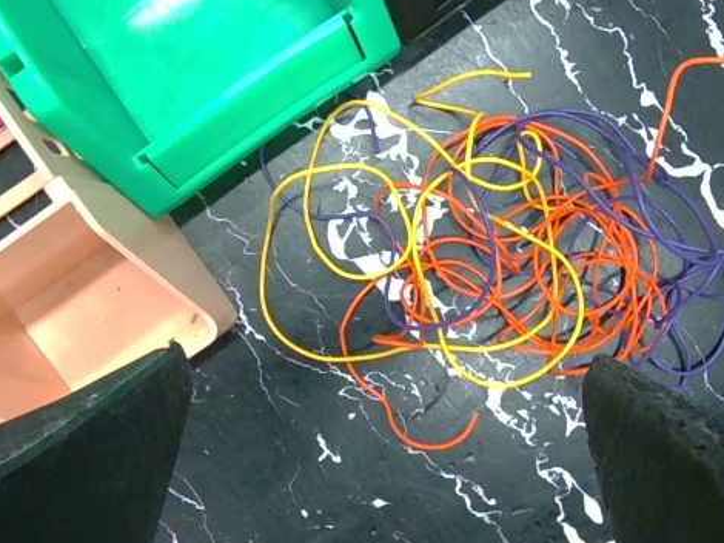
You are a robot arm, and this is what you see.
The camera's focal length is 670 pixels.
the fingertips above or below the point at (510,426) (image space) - above
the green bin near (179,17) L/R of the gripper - left
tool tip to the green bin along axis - 18.6 centimeters
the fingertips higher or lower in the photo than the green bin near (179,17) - lower
